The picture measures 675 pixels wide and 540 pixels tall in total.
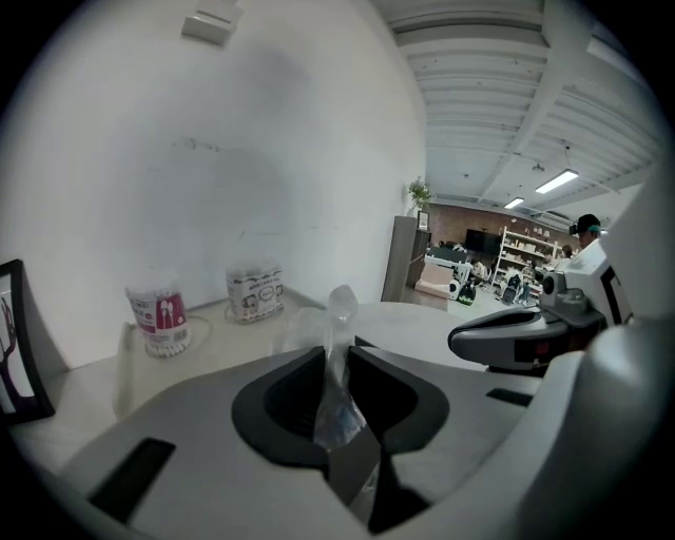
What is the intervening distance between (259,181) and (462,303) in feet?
10.96

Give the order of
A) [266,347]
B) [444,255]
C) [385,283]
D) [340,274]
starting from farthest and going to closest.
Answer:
[444,255] > [385,283] > [340,274] > [266,347]

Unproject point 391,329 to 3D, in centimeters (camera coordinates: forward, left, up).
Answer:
(31.2, -11.6, -12.4)

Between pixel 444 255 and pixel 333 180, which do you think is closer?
pixel 333 180

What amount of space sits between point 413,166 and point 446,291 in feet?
3.49

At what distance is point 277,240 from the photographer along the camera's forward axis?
32.8cm

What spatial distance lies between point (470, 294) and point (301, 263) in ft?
10.62

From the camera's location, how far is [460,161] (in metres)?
2.10

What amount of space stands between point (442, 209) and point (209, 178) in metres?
4.92

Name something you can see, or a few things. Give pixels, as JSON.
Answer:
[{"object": "crumpled clear plastic wrapper", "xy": [339, 326]}]

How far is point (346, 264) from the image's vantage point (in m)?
0.57

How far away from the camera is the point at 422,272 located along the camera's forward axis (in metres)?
1.51

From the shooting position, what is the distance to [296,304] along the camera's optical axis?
0.23 meters

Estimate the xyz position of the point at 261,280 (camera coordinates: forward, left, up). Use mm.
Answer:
(173, 86, -11)

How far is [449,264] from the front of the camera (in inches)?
102.49

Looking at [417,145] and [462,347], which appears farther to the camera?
[417,145]

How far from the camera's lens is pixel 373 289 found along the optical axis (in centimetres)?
85.8

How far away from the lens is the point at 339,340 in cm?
10.4
